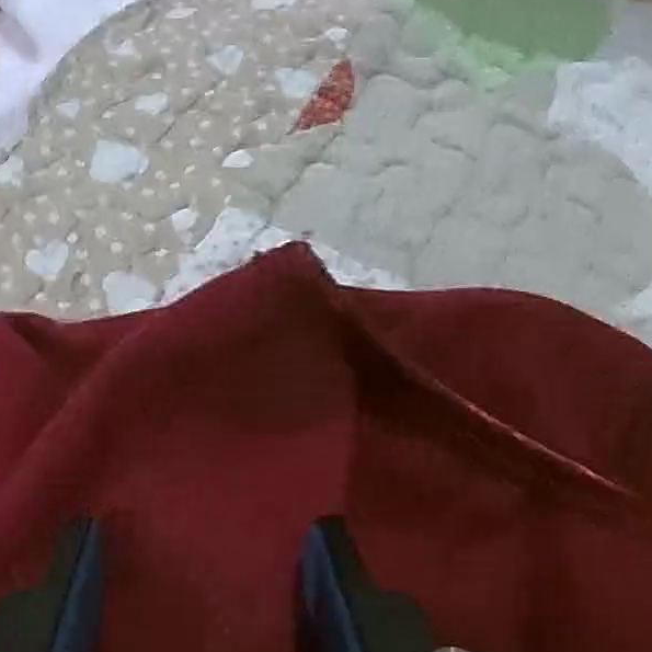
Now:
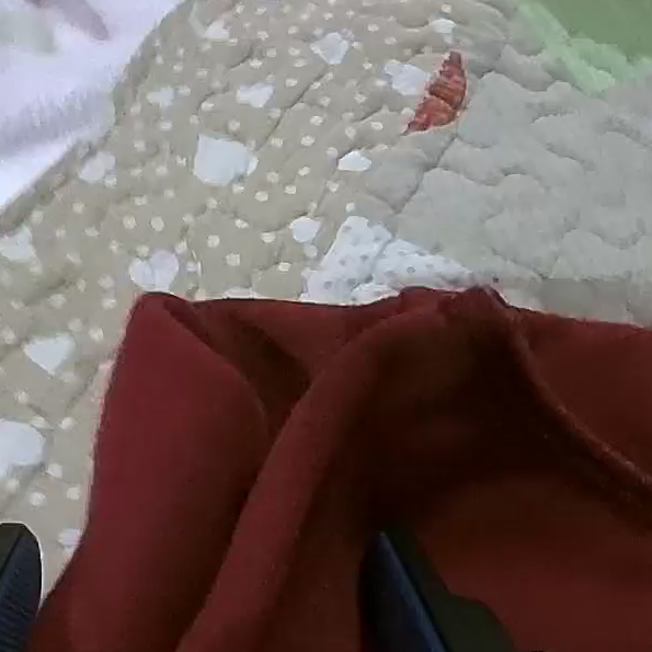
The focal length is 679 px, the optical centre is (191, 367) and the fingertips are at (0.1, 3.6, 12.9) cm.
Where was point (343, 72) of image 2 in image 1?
[236, 80]
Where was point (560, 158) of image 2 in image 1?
[444, 149]
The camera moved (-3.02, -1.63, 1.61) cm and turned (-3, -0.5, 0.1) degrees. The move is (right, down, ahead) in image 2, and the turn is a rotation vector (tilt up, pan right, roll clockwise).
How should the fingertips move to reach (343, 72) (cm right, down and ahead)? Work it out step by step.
Match in image 1: (236, 80)
Lens distortion: too large to triangulate
Estimated depth ~ 19.0 cm
Right of the camera ~ 4.6 cm
Down from the camera ~ -9.0 cm
Offset = (right, down, depth) - fingertips = (4.6, -9.0, 19.0) - (0.1, 3.6, 12.9) = (4.5, -12.6, 6.1) cm
Would the fingertips close on that exact spot? no
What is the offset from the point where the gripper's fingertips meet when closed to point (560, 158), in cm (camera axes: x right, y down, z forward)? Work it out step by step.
Match in image 1: (444, 149)
Lens distortion: too large to triangulate
Estimated depth ~ 17.5 cm
Right of the camera ~ 11.1 cm
Down from the camera ~ -6.3 cm
Offset = (right, down, depth) - fingertips = (11.1, -6.3, 17.5) - (0.1, 3.6, 12.9) = (11.0, -9.9, 4.6) cm
Would the fingertips close on that exact spot? no
